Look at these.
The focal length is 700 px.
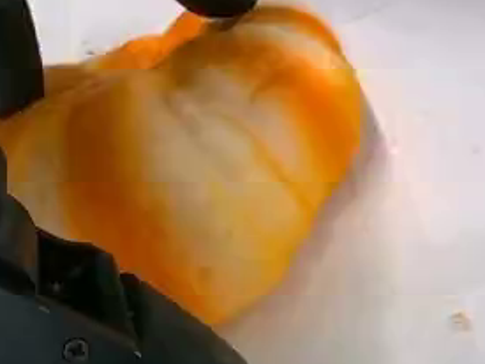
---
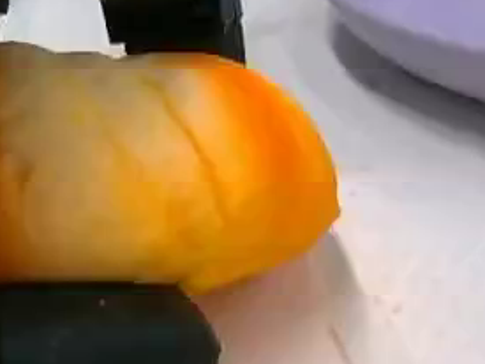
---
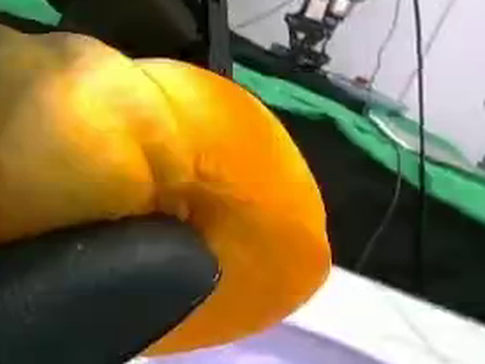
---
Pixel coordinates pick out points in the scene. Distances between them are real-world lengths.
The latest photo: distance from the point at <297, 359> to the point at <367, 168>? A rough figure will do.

Approximately 553mm.

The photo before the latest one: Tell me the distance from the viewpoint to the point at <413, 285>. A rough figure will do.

The depth is 151mm.

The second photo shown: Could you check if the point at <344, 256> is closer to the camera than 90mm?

No

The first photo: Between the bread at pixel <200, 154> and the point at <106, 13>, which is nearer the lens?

The bread at pixel <200, 154>, I think.

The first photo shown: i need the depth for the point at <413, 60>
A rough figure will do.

Roughly 205mm.

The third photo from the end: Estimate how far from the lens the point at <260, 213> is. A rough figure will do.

I'd say 154mm.

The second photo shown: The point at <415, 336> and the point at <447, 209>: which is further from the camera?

The point at <447, 209> is more distant.

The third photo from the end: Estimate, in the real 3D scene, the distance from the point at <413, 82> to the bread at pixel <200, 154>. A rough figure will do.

The distance is about 78mm.

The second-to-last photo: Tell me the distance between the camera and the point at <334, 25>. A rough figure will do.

262mm.

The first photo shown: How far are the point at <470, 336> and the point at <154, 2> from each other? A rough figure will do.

I get 160mm.

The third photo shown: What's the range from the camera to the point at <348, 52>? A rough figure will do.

The camera is 1941mm from the point at <348, 52>.

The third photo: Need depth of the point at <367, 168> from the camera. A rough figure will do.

870mm.

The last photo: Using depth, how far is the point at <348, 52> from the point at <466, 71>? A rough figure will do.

The distance is about 476mm.

